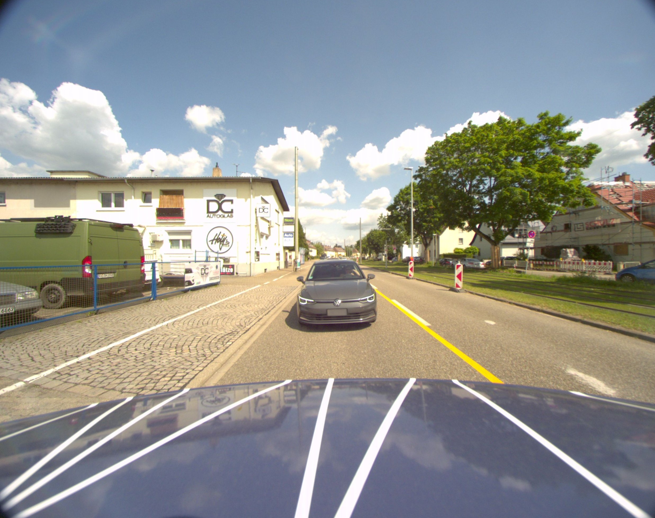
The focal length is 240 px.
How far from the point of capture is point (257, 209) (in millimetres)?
18106

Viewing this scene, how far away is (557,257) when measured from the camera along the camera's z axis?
28.3 meters

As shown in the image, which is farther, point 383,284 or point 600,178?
point 600,178

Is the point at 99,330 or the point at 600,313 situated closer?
the point at 99,330

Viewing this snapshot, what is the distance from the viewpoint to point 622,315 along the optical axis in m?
6.41

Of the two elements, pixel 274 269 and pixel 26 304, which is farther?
pixel 274 269

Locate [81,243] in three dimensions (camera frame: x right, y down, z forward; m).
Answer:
(-6.74, -0.44, 6.73)

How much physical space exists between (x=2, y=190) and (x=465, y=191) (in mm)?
38072

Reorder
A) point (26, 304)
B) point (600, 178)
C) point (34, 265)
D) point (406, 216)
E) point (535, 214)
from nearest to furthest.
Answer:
point (26, 304)
point (34, 265)
point (535, 214)
point (600, 178)
point (406, 216)

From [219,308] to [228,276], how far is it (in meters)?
11.1

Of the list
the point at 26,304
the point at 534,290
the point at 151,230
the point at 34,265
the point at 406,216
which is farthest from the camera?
the point at 406,216

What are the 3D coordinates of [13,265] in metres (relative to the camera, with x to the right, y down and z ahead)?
(-8.64, 0.19, 6.80)

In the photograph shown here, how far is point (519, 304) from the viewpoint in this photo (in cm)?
784

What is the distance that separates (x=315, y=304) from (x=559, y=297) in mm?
10646

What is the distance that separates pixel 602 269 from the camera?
2013 centimetres

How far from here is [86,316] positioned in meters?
6.61

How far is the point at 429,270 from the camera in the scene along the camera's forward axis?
87.1 feet

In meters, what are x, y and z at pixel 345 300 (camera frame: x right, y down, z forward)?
(0.36, 0.83, 4.87)

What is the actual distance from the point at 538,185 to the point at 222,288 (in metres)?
22.8

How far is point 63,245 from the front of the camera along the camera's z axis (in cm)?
674

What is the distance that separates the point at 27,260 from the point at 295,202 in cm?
1842

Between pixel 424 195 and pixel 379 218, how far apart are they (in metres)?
32.0

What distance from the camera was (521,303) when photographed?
802 centimetres
